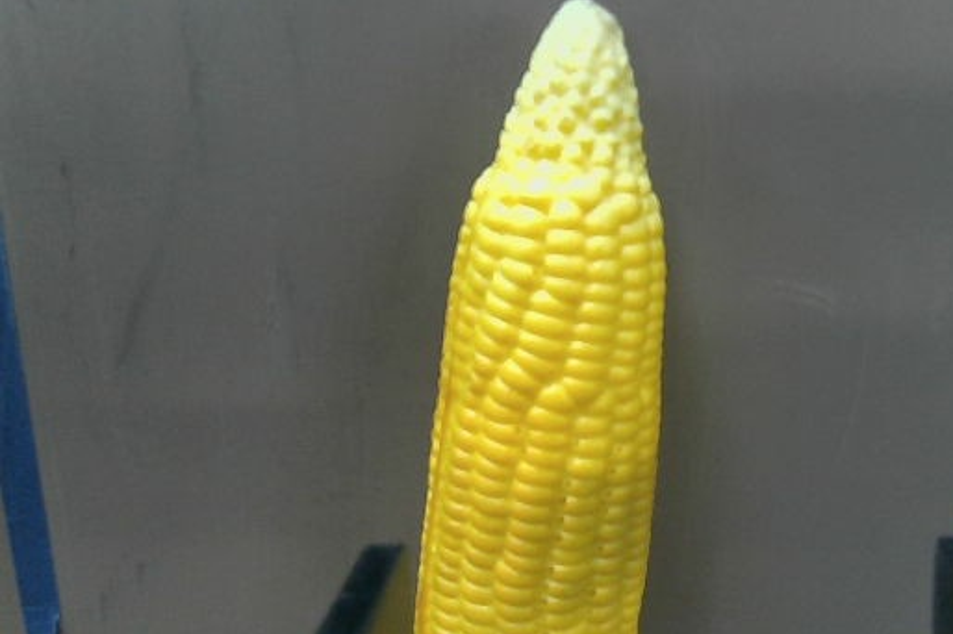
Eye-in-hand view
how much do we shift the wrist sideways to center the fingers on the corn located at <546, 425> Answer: Left by 0.9 inches.
